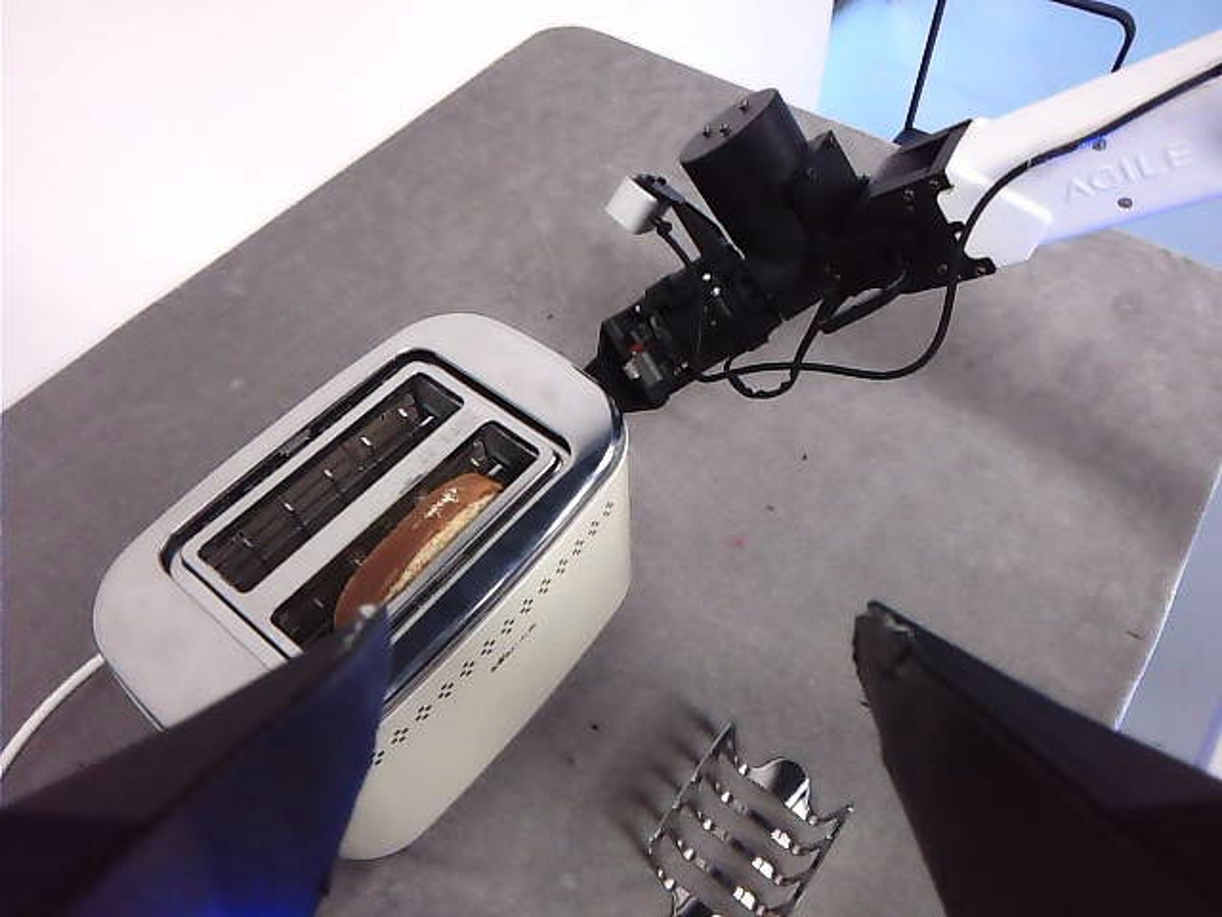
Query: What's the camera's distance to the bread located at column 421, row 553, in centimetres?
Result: About 39.5cm.
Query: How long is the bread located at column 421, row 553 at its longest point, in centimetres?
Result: About 9.6cm.
